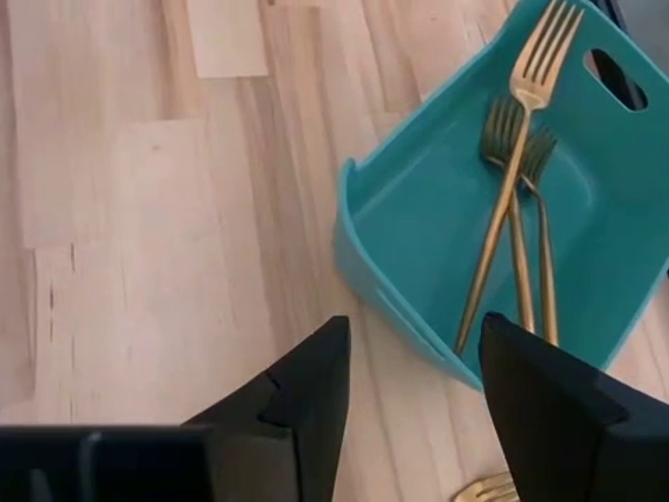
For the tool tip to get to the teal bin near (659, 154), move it 16 centimeters to the right, 2 centimeters up and 18 centimeters forward.
